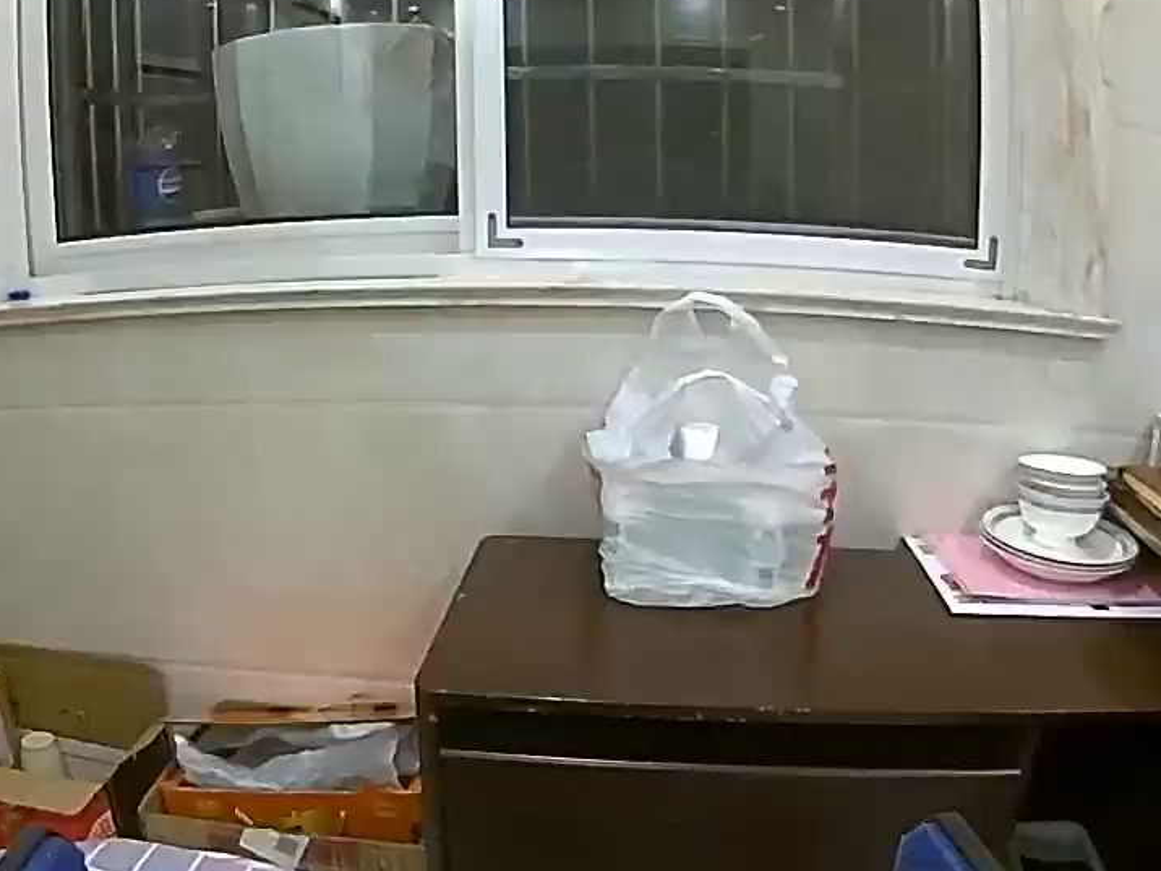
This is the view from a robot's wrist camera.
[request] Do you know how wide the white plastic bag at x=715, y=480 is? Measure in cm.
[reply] 25.3 centimetres.
